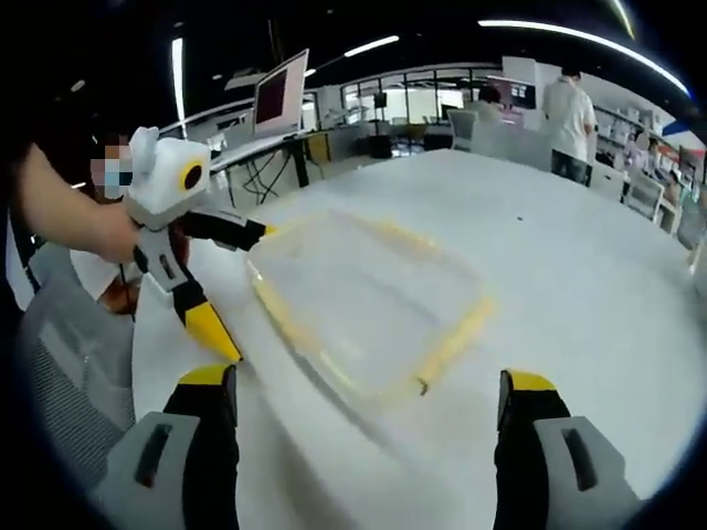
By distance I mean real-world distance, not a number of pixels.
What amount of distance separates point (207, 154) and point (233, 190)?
2.790 feet

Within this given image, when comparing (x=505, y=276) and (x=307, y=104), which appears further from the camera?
(x=307, y=104)

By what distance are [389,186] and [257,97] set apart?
61.3cm

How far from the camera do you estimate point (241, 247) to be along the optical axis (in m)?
0.23

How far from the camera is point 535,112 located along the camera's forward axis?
1.90 metres

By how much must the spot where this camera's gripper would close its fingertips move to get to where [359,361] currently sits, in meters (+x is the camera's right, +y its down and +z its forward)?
(-0.014, 0.018, 0.046)

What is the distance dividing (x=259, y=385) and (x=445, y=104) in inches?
215.18

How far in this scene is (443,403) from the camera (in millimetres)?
136

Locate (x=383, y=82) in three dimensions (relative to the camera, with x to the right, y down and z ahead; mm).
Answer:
(493, -4369, 4207)

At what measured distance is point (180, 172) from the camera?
0.13m

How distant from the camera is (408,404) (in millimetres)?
140

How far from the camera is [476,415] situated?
0.404 feet

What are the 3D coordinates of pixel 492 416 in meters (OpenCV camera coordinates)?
(0.089, 0.103, 0.119)

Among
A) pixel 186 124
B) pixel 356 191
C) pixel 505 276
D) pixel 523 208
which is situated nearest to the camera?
pixel 505 276

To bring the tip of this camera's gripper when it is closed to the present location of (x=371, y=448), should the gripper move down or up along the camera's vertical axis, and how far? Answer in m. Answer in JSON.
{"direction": "down", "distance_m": 0.060}

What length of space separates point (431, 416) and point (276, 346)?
0.464 feet

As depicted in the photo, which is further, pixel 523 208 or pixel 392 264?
pixel 523 208

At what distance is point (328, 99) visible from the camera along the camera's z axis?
464.0cm

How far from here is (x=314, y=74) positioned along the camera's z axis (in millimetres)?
4325

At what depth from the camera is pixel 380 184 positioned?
527 mm

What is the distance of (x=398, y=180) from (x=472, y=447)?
1.818ft

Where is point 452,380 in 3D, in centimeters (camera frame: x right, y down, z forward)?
(6.6, 8.3, 15.0)

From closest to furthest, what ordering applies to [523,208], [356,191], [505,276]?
1. [505,276]
2. [523,208]
3. [356,191]

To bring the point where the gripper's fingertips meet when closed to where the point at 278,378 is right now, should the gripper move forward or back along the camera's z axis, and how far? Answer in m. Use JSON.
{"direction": "forward", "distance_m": 0.038}

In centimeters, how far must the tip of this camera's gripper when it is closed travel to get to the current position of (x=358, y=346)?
6.1

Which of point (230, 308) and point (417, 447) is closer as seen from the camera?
point (417, 447)

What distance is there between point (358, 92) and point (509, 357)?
6076 millimetres
